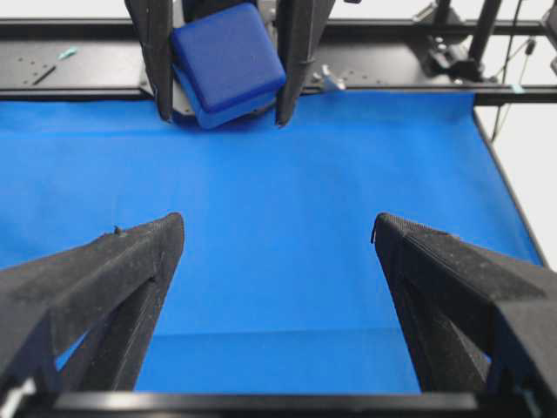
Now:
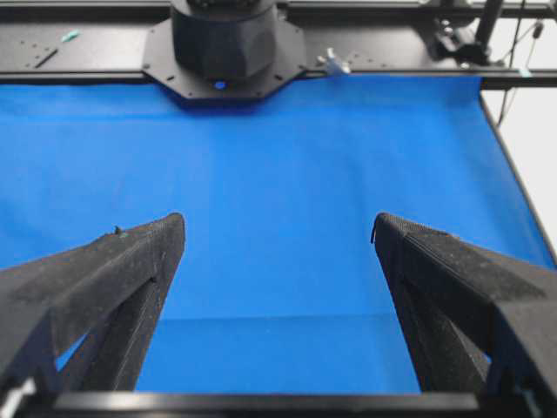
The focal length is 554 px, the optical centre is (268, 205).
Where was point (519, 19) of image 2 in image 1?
[511, 36]
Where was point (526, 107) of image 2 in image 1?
[519, 122]
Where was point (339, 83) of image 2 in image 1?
[335, 99]
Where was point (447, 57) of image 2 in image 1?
[441, 74]
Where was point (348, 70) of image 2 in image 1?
[343, 87]
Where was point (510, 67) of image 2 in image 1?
[503, 83]
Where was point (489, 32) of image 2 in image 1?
[482, 49]
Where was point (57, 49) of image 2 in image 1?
[54, 66]
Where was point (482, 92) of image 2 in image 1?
[476, 108]
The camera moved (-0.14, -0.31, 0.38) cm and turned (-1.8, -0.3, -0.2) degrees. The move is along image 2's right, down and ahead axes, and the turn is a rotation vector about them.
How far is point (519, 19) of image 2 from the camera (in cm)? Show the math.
Match in image 1: (511, 36)
Lens distortion: small
Without the rotation = (511, 36) rotated by (1.8, 0.3, 0.2) degrees = (518, 17)
Parallax in y = 17 - 19 = -2 px, too small to triangulate
Depth by eye: about 78.4 cm
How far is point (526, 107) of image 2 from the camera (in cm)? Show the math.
Match in image 1: (519, 122)
Lens distortion: small
Without the rotation = (519, 122) rotated by (1.8, 0.3, 0.2) degrees = (524, 105)
Parallax in x = 524 - 526 = -2 px, too small to triangulate
Depth by eye: about 68.0 cm
